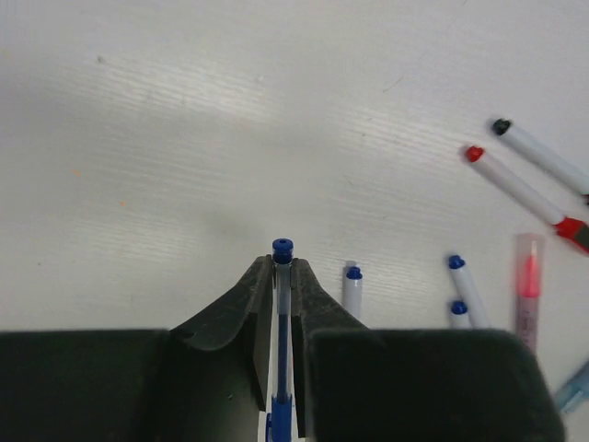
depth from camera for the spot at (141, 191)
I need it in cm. 19.9
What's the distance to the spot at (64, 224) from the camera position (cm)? 20.0
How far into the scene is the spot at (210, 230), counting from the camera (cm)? 20.7
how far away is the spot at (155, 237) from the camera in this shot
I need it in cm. 20.5
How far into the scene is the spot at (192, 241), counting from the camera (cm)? 20.7
